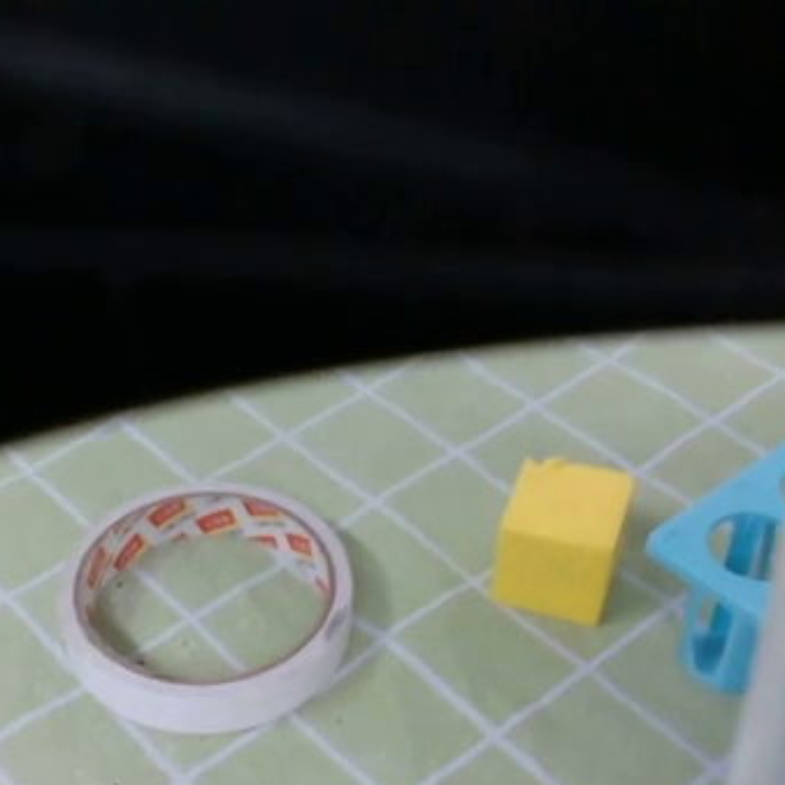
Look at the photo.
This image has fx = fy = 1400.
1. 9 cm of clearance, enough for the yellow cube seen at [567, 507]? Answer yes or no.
Yes.
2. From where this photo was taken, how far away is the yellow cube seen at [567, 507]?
45.2 cm.
